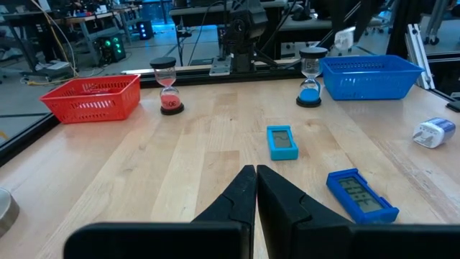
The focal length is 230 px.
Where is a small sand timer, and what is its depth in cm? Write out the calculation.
Location: (162, 64)
Endpoints: (162, 58), (172, 114)
Span in the image = sqrt((172 - 162)^2 + (114 - 58)^2) = 57 px
Real span ≈ 10.3 cm
Distance from the camera = focal length * real span / span in the image = 230 * 10.3 / 57 = 41.6 cm
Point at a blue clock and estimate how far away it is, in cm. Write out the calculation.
Location: (282, 144)
Endpoints: (268, 143), (294, 142)
Span in the image = sqrt((294 - 268)^2 + (143 - 142)^2) = 26 px
Real span ≈ 3.5 cm
Distance from the camera = focal length * real span / span in the image = 230 * 3.5 / 26 = 31.0 cm
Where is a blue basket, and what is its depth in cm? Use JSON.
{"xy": [366, 78], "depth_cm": 40.9}
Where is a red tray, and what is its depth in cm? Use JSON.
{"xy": [95, 99], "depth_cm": 41.3}
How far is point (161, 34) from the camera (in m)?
5.257
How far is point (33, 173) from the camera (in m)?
0.318
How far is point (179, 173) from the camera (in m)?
0.299
